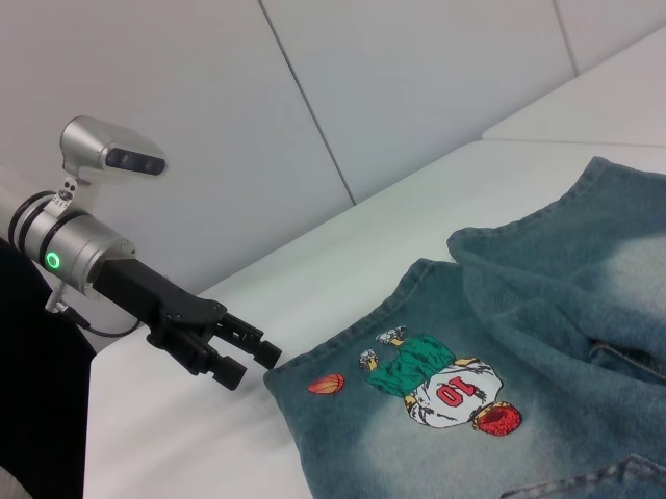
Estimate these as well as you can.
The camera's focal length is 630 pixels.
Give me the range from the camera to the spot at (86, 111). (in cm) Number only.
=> 74.7
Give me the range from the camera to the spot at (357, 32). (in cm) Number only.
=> 82.5
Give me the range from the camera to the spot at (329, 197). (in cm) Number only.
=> 87.2
